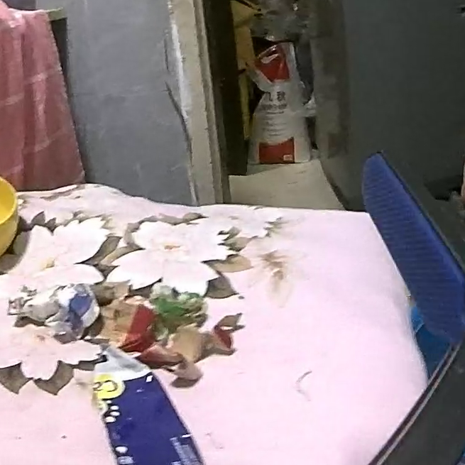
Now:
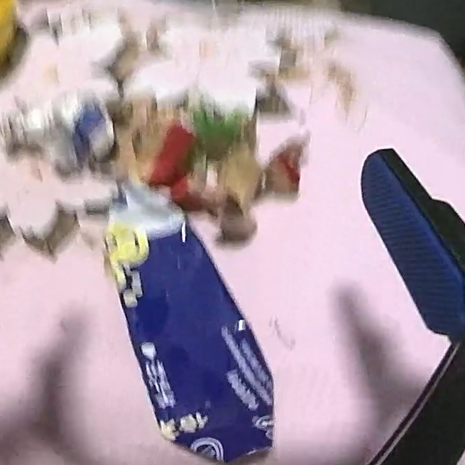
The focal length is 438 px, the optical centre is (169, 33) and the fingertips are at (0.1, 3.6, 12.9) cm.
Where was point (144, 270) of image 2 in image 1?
[120, 400]
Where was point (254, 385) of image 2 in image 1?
out of view
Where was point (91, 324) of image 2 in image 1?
[83, 436]
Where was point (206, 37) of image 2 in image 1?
[170, 237]
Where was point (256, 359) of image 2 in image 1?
[194, 454]
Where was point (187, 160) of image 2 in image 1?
[152, 329]
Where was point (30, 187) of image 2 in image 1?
[36, 346]
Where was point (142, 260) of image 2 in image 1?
[118, 394]
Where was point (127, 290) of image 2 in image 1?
[108, 412]
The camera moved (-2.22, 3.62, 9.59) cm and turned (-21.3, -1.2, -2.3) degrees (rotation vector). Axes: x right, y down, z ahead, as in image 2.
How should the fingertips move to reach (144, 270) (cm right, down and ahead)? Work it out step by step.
Match in image 1: (120, 400)
Lens distortion: too large to triangulate
Depth ≈ 17.1 cm
Right of the camera ≈ -1.1 cm
Down from the camera ≈ 10.4 cm
From the fingertips = (right, down, depth) - fingertips = (-1.1, 10.4, 17.1) - (0.1, 3.6, 12.9) = (-1.2, 6.8, 4.2) cm
Would closing now pinch that exact spot? no
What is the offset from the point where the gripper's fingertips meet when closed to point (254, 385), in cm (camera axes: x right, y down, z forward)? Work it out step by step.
Match in image 1: out of view, so can't triangulate
Depth ≈ 11.2 cm
Right of the camera ≈ 2.9 cm
Down from the camera ≈ 12.2 cm
From the fingertips = (right, down, depth) - fingertips = (2.9, 12.2, 11.2) - (0.1, 3.6, 12.9) = (2.8, 8.6, -1.7) cm
Would closing now pinch that exact spot? no
